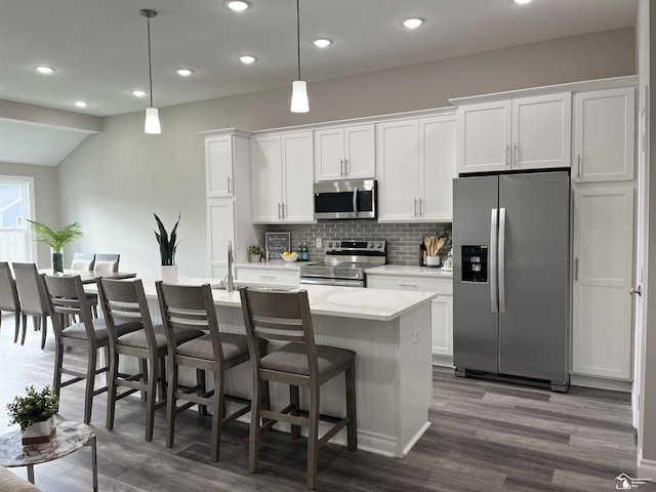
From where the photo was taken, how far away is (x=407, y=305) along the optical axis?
291 cm

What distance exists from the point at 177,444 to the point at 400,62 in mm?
4041

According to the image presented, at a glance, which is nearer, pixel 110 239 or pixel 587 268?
pixel 587 268

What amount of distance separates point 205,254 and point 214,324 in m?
4.02

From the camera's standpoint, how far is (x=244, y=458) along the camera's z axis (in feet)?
9.78

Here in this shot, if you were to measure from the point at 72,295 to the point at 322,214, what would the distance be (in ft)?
8.95

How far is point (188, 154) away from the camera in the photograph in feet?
22.6

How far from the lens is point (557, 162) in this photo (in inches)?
160

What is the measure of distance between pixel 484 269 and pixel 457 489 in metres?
2.03

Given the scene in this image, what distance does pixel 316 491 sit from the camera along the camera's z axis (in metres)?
2.61

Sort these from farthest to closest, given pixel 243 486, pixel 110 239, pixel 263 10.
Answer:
pixel 110 239
pixel 263 10
pixel 243 486

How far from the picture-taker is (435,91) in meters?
5.15

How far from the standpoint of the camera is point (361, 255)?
18.6 ft

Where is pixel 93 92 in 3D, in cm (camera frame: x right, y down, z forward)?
(-287, -188, 623)

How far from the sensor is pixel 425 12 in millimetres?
3908

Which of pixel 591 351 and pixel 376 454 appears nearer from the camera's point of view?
pixel 376 454

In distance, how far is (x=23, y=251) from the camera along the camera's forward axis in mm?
7957

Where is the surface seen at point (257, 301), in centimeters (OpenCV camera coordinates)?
(-37, 30, 271)

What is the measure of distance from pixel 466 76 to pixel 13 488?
4.81 m

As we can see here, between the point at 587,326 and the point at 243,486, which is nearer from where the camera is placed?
the point at 243,486

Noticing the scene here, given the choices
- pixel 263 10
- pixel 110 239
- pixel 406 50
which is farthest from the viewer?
pixel 110 239

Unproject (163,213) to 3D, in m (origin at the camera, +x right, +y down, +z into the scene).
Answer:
(-2.32, -0.46, 7.18)

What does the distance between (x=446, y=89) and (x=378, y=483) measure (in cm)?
381
